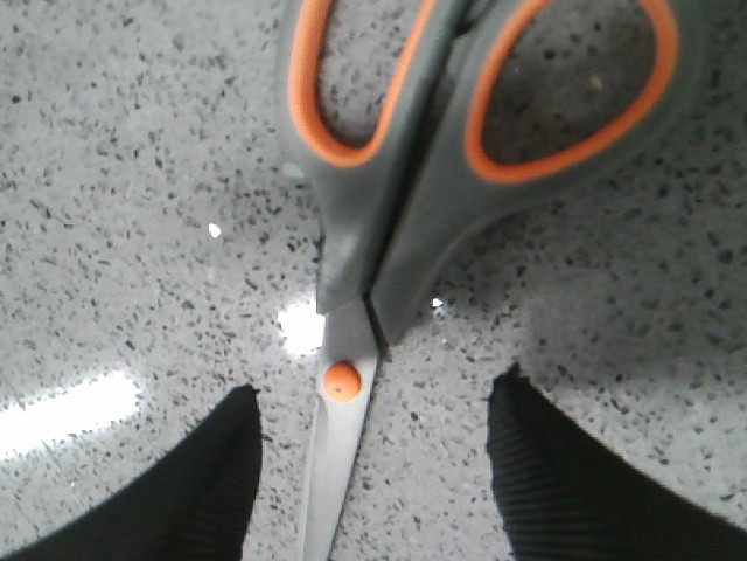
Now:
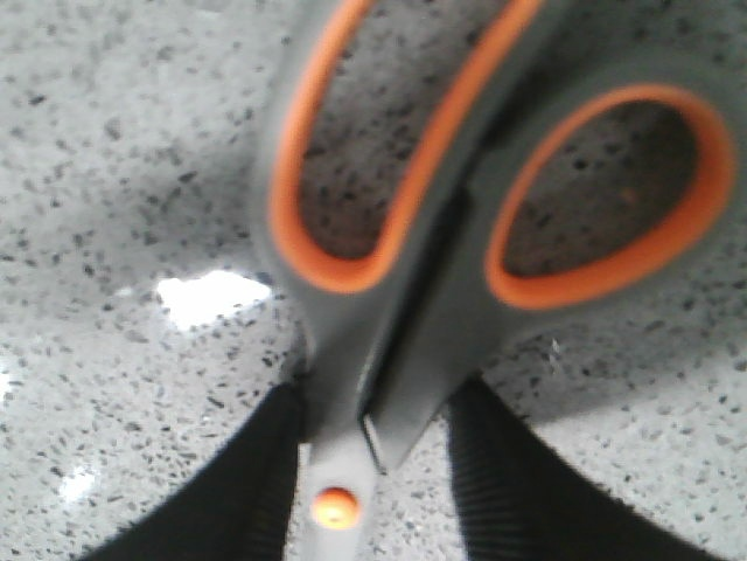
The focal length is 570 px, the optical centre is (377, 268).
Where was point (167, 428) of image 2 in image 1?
[213, 307]
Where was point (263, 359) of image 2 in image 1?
[288, 244]
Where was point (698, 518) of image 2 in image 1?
[696, 426]
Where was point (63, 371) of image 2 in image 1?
[137, 251]
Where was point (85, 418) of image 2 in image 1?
[153, 295]
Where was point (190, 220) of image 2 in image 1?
[232, 118]
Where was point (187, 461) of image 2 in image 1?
[228, 339]
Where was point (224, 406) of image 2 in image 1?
[257, 288]
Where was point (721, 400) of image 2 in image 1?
[708, 294]
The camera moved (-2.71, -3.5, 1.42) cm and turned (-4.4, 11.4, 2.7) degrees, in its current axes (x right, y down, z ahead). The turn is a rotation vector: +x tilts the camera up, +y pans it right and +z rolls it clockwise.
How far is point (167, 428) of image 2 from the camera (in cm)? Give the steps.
Same point in image 1: (213, 307)
Lens distortion: small
Corrected for the turn = (213, 307) rotated by (4.4, -11.4, -2.7) degrees = (83, 276)
Parallax in y = 276 - 428 = -152 px
Pixels from centre = 276 - 268 = 8 px
Depth = (focal length * move down - pixels from centre * move ahead) / parallax = (570 * (-3.5) - 8 * 1.42) / (-152) = (-1995 - 11.36) / (-152) = -2006.36 / (-152) = 13.2 cm
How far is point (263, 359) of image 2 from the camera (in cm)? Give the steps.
Same point in image 1: (288, 244)
Lens distortion: small
Corrected for the turn = (288, 244) rotated by (4.4, -11.4, -2.7) degrees = (163, 205)
Parallax in y = 205 - 359 = -154 px
Pixels from centre = 205 - 268 = -63 px
Depth = (focal length * move down - pixels from centre * move ahead) / parallax = (570 * (-3.5) - (-63) * 1.42) / (-154) = (-1995 - (-89.46)) / (-154) = -1905.54 / (-154) = 12.4 cm
